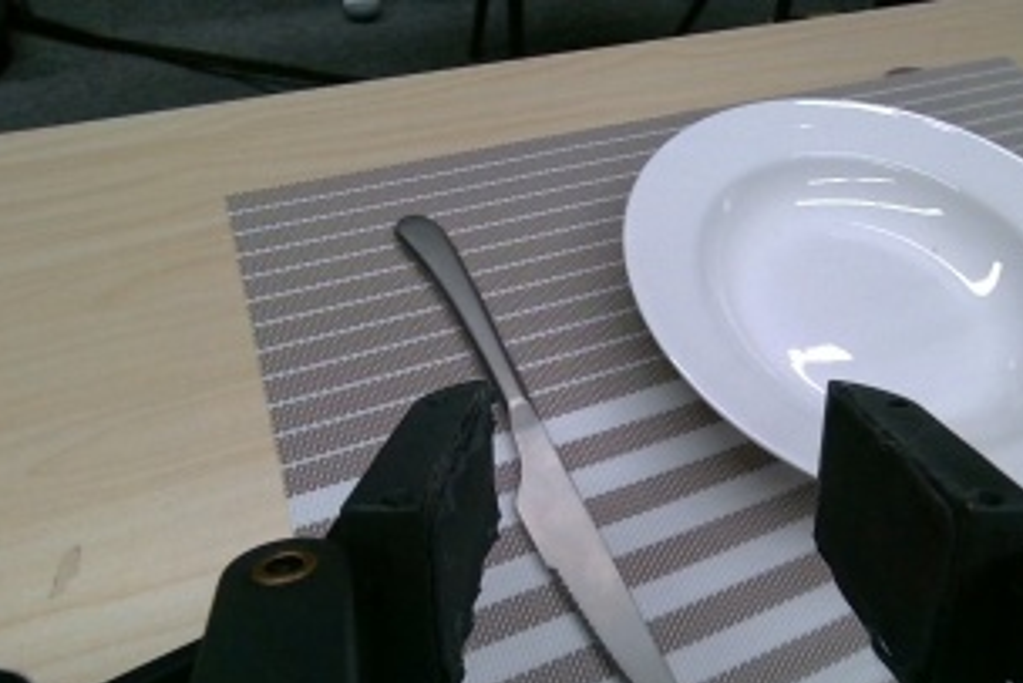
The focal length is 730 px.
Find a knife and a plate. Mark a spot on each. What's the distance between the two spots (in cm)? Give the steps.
Knife: at (550, 489), depth: about 24.4 cm
Plate: at (896, 280), depth: about 31.1 cm
Offset across the image: about 16.5 cm
Depth offset = 31.1 - 24.4 = 6.7 cm
Distance = sqrt(offset across the image^2 + depth offset^2) = sqrt(16.5^2 + 6.7^2) = 17.8 cm
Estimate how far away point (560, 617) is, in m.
0.224
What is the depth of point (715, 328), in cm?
25.9
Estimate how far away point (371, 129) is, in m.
0.342
